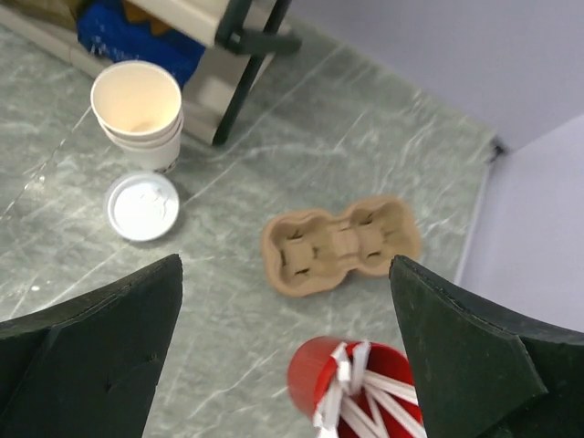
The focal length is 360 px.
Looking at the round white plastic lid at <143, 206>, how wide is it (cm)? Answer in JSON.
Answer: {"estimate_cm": 9.3}
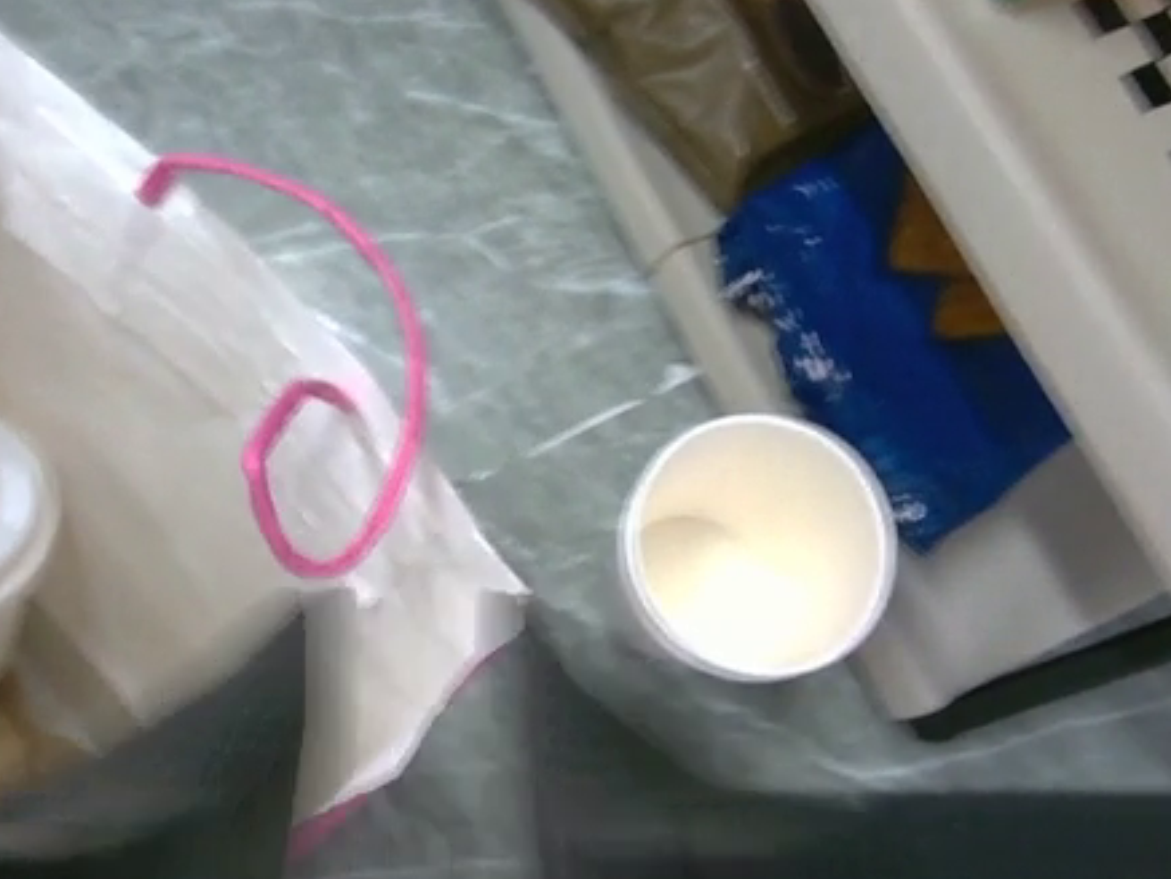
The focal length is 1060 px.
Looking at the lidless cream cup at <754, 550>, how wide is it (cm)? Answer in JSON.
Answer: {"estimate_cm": 9.3}
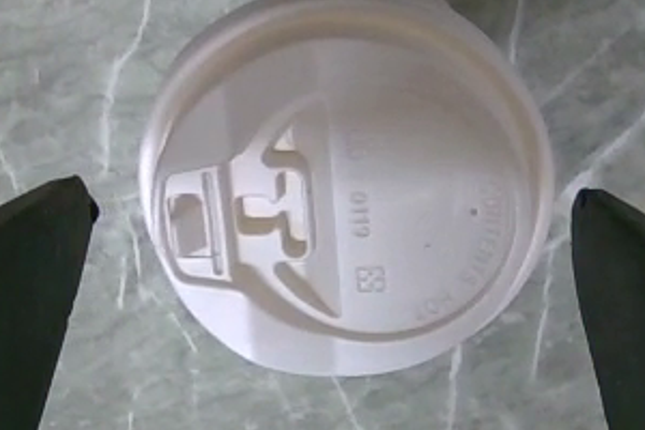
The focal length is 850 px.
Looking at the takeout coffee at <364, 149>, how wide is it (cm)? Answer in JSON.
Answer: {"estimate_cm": 8.4}
